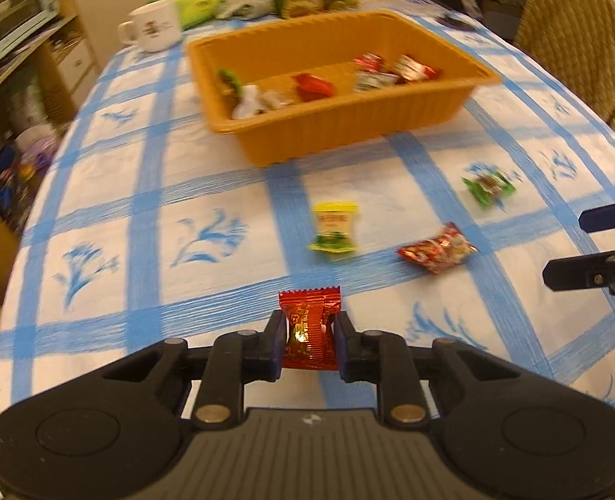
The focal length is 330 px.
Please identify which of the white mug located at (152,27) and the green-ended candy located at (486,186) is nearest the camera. The green-ended candy is in front.
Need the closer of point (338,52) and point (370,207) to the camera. point (370,207)
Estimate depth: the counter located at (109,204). Maybe 26.1 cm.
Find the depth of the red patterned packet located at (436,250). Approximately 20.6 cm.
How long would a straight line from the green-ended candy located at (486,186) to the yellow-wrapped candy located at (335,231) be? About 13.3 cm, straight-line.
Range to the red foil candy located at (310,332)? It's 14.3 cm away.
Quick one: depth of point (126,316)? Approximately 20.2 cm.
